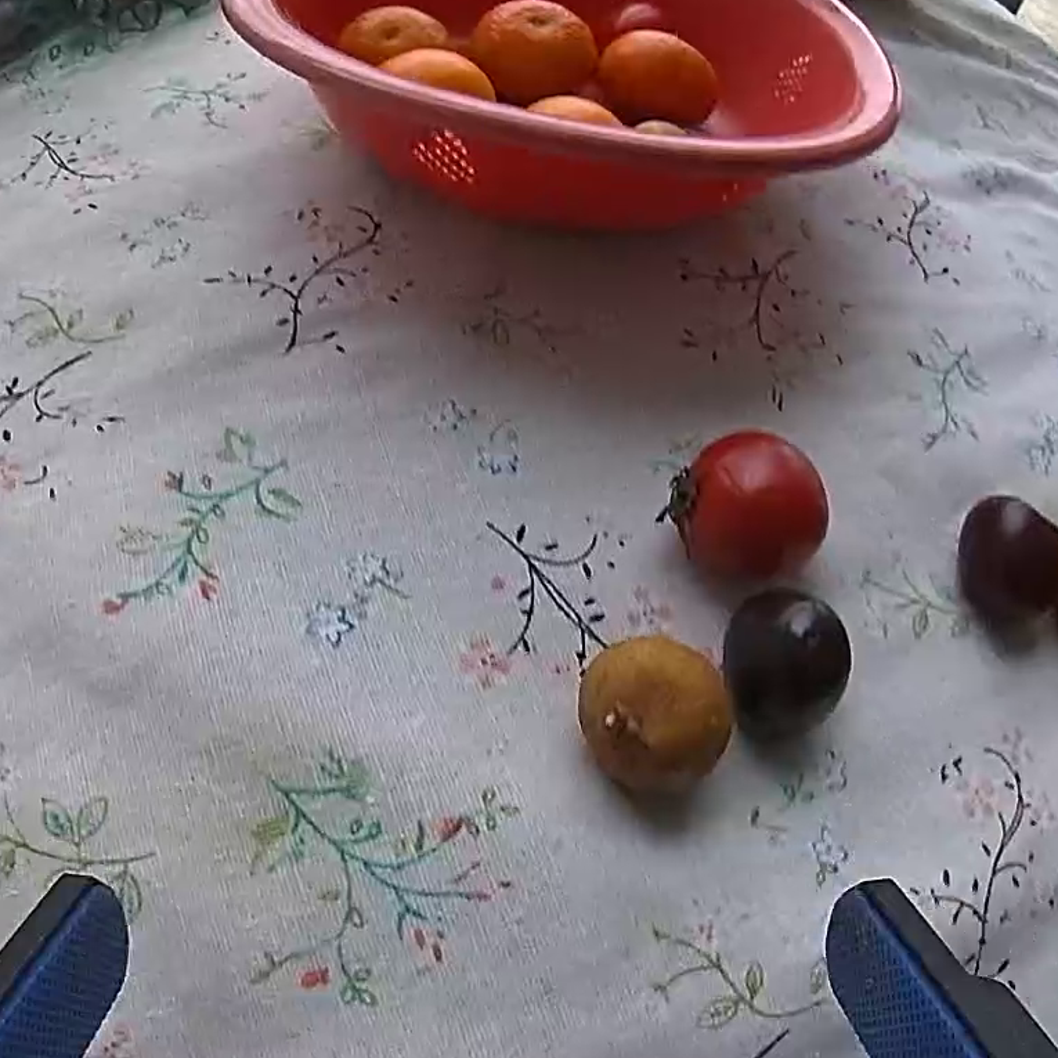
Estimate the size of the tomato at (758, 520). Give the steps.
True size: about 3.0 cm
Opposite edges: (704, 448), (794, 567)
Size in the image = sqrt((794 - 704)^2 + (567 - 448)^2) = 149 px
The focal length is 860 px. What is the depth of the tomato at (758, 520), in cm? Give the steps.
Distance = focal length * true size / size in the image = 860 * 3.0 / 149 = 17.3 cm
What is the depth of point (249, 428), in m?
0.18
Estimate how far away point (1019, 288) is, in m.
0.24
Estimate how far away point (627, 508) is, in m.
0.18
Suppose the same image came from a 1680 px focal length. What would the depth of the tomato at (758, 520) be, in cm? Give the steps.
Distance = focal length * true size / size in the image = 1680 * 3.0 / 149 = 33.8 cm
